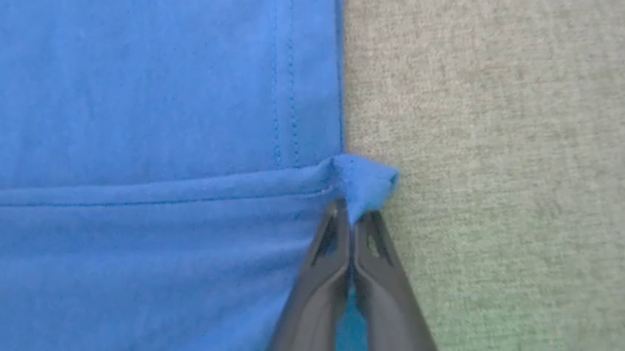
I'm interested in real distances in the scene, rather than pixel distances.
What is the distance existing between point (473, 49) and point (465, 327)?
0.251ft

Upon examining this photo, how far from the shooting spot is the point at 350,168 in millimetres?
92

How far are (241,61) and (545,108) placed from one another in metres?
0.086

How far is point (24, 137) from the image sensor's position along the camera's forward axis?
107 millimetres

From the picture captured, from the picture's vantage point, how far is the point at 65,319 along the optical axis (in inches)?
3.90

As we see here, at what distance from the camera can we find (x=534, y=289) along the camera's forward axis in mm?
90

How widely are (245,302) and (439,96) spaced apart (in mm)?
75

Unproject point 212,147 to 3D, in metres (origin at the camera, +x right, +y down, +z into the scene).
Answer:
(-0.026, -0.008, 0.100)

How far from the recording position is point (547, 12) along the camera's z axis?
0.097 metres

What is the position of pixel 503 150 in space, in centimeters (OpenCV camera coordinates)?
(5.2, -0.7, 9.4)

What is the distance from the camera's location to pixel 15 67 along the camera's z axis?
4.31 inches

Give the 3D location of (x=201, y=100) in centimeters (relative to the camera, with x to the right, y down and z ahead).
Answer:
(-3.0, -2.1, 10.2)

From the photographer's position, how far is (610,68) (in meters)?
0.093

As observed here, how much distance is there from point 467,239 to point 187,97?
85mm

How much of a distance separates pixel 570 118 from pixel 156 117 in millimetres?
114

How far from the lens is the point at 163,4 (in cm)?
10.6

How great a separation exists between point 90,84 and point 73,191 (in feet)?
0.098

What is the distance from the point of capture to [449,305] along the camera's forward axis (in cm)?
9.3
